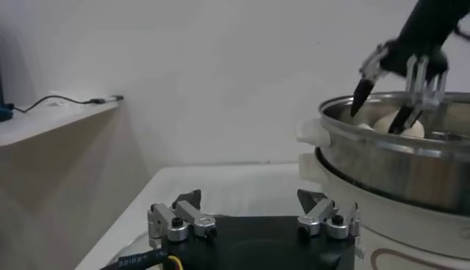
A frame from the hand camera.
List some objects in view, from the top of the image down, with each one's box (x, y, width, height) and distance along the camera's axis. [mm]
1. metal steamer pot: [297, 92, 173, 124]; 226 mm
2. white wall shelf: [0, 102, 118, 45]; 494 mm
3. white egg: [373, 111, 51, 27]; 407 mm

